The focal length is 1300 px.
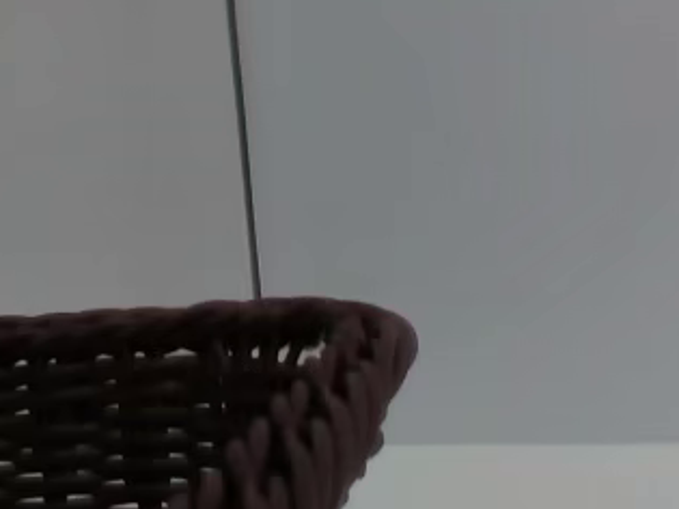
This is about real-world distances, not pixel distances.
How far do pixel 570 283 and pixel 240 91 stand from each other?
0.472ft

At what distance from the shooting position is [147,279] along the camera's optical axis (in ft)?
1.699

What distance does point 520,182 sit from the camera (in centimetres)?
48.3

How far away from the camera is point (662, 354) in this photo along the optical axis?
20.12 inches

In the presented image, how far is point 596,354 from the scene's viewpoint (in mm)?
516

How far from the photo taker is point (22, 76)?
487 mm

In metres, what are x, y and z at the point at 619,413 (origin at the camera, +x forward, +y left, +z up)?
(0.526, -0.110, -0.063)

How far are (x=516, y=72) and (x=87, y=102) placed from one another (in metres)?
0.158

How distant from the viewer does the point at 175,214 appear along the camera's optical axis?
0.504m

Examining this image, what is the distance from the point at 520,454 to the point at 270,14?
0.666ft

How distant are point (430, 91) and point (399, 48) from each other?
19 mm

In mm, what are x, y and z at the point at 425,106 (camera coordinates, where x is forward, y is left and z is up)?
(475, -31, 53)

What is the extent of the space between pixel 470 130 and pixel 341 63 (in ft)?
0.171

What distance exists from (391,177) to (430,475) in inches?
4.79

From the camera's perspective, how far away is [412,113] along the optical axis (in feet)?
1.566

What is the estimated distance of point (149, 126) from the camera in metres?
0.489

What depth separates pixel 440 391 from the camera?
534mm

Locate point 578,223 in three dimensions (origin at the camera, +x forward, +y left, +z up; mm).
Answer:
(490, -87, 11)
